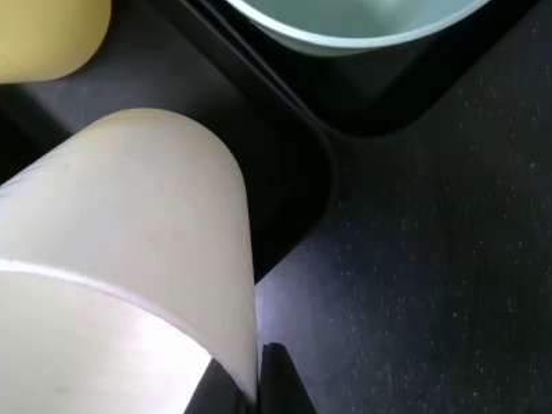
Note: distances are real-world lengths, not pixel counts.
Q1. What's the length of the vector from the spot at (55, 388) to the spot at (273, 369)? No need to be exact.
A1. 6 cm.

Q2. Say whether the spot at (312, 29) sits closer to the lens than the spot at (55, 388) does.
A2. Nope.

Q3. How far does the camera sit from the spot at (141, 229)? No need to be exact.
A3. 7 cm.

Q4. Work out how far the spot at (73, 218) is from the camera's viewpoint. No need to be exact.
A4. 7 cm.

